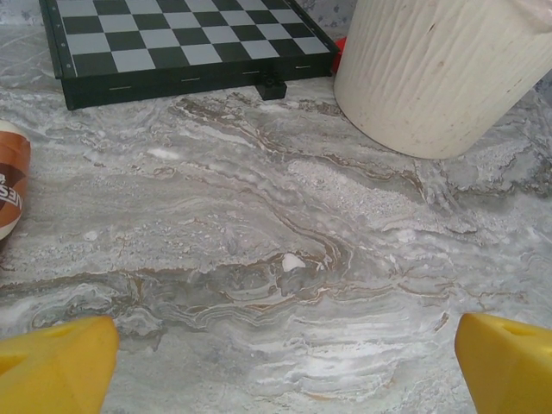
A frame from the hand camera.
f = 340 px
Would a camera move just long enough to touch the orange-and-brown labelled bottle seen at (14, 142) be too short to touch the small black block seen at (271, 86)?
yes
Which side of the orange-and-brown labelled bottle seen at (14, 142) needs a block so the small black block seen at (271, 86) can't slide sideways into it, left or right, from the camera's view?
right
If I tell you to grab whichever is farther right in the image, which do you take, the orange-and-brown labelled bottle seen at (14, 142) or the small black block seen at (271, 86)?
the small black block
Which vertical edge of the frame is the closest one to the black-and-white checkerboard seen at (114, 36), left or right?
left
